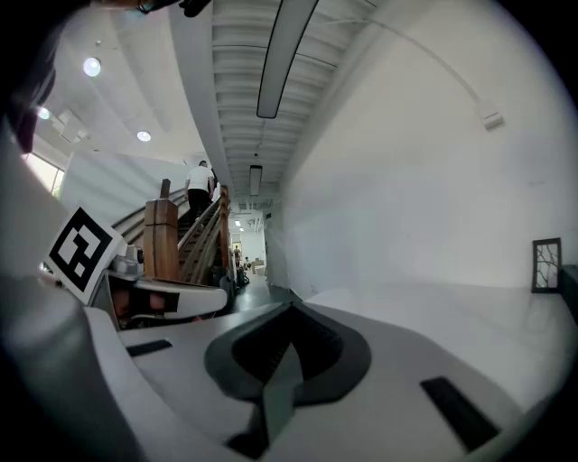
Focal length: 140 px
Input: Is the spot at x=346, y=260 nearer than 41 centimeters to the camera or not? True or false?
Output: false
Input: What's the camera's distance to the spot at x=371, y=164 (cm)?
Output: 71.5 centimeters
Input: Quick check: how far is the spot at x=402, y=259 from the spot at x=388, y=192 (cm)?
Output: 36.0 centimeters
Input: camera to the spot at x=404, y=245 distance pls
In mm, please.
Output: 564 millimeters
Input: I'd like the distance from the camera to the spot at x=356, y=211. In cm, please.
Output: 89.6 centimeters
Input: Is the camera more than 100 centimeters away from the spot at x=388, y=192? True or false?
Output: false
